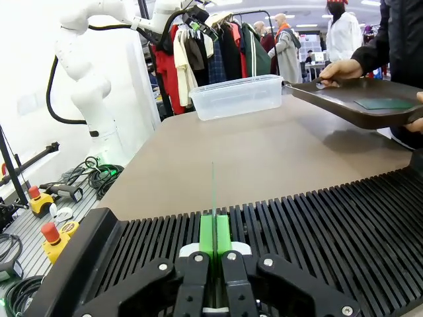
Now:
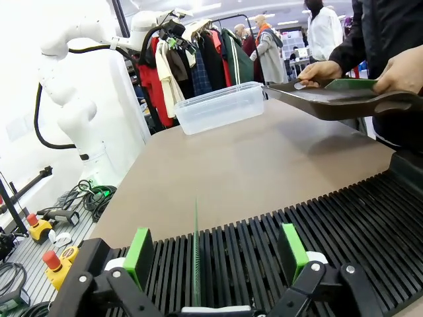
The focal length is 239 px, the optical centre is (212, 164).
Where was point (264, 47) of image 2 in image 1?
[282, 46]
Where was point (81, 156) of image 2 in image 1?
[91, 132]
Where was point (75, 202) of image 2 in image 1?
[79, 178]
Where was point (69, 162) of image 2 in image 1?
[77, 140]
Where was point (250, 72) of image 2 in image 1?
[267, 69]
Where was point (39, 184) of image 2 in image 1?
[45, 159]
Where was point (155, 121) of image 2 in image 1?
[167, 109]
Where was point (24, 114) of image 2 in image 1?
[36, 89]
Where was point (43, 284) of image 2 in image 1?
[39, 257]
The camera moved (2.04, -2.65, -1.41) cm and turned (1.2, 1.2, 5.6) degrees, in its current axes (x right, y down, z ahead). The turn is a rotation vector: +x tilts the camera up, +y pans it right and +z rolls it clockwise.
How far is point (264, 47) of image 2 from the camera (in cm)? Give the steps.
In image 1: (282, 46)
Lens distortion: too large to triangulate
Depth ≈ 291.4 cm
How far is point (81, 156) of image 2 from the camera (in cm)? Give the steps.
In image 1: (91, 132)
Lens distortion: too large to triangulate
Depth ≈ 87.7 cm
